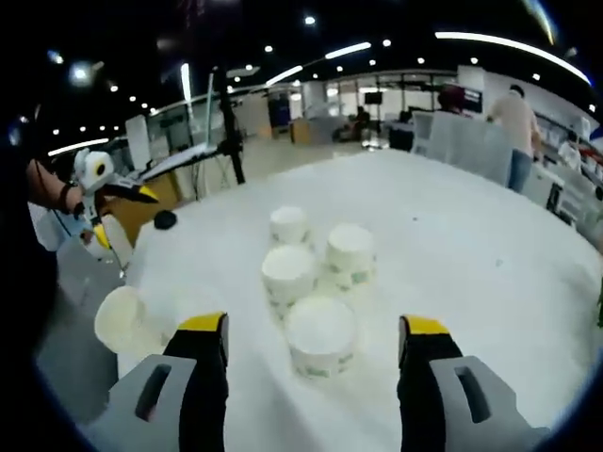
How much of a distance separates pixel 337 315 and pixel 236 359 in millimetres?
133

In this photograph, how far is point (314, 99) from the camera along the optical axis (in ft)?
15.725

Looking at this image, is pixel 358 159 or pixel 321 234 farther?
pixel 358 159

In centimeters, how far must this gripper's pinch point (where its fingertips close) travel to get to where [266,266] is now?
8.0

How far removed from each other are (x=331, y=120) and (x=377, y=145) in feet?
4.721

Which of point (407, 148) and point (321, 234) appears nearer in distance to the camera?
point (321, 234)

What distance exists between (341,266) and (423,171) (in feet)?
2.102

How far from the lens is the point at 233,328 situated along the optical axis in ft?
0.683

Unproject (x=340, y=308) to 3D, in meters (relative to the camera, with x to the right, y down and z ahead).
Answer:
(0.021, 0.058, 0.139)

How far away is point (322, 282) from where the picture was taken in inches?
8.79

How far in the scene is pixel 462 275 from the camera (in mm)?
236

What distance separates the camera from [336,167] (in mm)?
712

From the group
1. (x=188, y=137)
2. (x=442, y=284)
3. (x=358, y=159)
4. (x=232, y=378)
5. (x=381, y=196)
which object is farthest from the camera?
(x=188, y=137)

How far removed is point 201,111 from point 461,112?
637.5 cm

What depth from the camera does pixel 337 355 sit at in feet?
0.376

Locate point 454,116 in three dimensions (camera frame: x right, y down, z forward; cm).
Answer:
(67.3, -53.6, 65.0)

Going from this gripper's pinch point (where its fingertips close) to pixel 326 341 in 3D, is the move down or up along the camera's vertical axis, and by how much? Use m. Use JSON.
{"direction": "down", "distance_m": 0.019}

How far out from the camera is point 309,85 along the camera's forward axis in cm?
459.6

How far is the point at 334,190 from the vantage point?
52.3cm

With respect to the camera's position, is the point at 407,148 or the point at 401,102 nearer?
the point at 407,148

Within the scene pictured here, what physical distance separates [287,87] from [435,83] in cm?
418.2

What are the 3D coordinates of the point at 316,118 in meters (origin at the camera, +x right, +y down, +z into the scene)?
(0.109, -2.971, 4.740)

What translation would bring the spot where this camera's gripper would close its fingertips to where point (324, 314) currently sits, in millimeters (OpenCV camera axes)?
(-2, 5, 6)

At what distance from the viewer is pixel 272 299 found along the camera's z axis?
0.606ft

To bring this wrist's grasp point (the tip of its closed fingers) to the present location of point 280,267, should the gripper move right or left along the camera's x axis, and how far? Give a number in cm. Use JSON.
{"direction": "left", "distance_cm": 4.0}

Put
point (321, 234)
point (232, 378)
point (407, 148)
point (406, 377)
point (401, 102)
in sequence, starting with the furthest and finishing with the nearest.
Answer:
point (401, 102) → point (407, 148) → point (321, 234) → point (232, 378) → point (406, 377)

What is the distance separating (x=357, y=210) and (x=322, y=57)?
548.5cm
